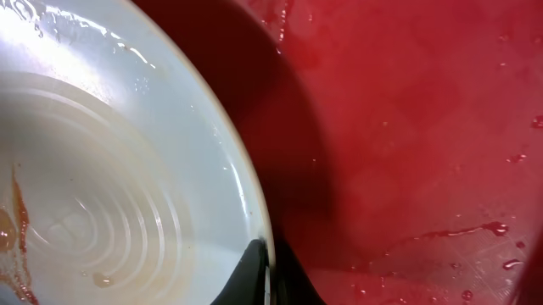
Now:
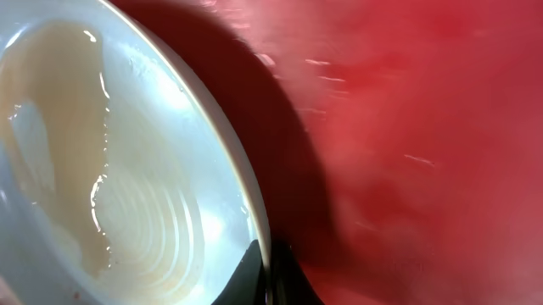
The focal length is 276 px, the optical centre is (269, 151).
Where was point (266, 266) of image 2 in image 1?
on the gripper
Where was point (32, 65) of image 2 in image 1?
out of view
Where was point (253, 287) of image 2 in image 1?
on the gripper
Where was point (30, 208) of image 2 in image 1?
out of view
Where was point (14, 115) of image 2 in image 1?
out of view
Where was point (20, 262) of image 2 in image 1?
out of view
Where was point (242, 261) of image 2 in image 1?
on the gripper
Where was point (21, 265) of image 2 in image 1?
out of view
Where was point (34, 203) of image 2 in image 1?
out of view
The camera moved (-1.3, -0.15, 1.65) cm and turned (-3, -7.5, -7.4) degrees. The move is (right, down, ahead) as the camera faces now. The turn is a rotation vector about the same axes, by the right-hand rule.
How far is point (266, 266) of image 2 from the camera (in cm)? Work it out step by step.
Same point in image 1: it moves with the camera, so can't triangulate
Depth by eye ≈ 8.0 cm
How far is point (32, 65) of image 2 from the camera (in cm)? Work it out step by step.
Same point in image 1: out of view, so can't triangulate
Depth by eye ≈ 12.2 cm
